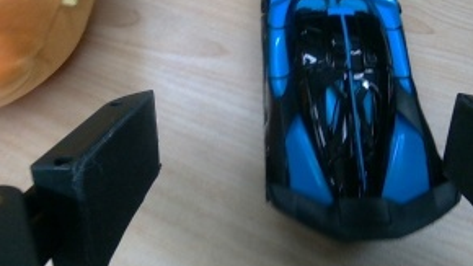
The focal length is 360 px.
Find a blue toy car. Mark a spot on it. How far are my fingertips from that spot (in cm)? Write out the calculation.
Where the fingertips would meet: at (293, 114), depth ≈ 11.2 cm
Blue toy car: at (356, 180), depth ≈ 12.6 cm
Ahead = object depth - fingertip depth = 12.6 - 11.2 = 1.4 cm
Right of the fingertips ≈ 2.4 cm
Down from the fingertips ≈ 2.4 cm
Straight-line distance = √(ahead² + right² + down²) = √(1.4² + 2.4² + 2.4²) = 3.7 cm
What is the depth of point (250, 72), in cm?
17.6
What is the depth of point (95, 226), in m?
0.06
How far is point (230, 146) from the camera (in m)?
0.16
